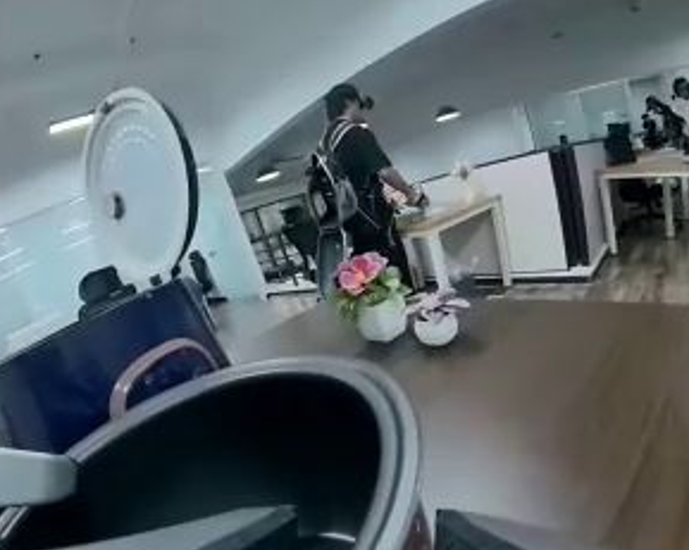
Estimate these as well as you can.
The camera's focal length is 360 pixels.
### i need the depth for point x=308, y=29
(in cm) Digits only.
335.9

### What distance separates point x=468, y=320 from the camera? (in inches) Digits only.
21.2

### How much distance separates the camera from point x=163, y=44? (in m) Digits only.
3.807

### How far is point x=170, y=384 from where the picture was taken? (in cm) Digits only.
30.9

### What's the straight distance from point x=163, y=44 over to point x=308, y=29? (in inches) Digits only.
72.9

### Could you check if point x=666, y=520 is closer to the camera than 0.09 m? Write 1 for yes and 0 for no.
0

